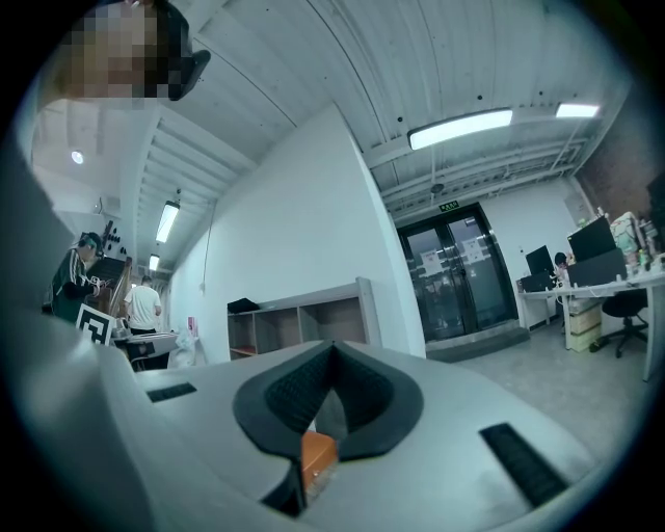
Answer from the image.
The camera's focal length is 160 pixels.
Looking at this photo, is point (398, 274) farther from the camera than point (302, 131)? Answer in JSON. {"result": false}
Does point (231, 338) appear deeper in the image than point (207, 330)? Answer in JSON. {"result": false}
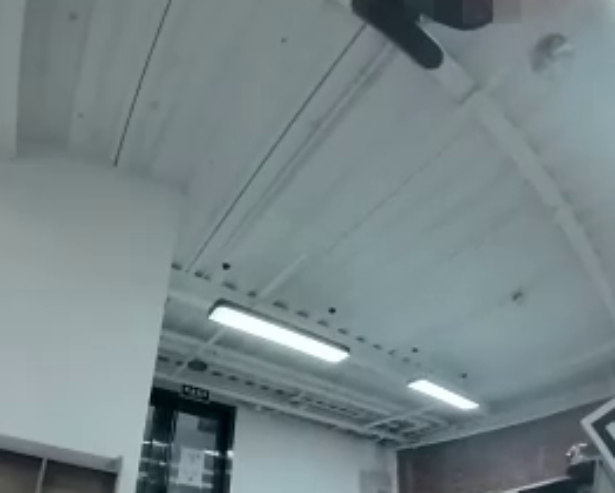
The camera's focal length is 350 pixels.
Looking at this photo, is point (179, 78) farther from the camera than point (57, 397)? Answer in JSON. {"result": true}
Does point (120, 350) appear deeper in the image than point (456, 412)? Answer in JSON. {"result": false}
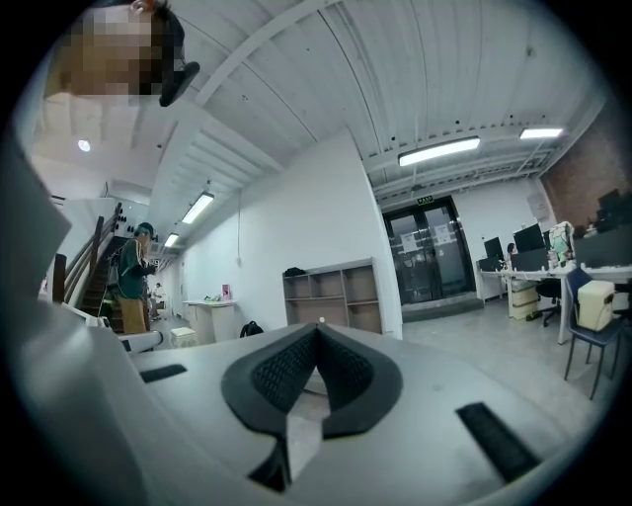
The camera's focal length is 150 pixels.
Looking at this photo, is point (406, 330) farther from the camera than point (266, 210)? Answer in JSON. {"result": true}
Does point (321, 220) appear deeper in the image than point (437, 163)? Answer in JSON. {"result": false}
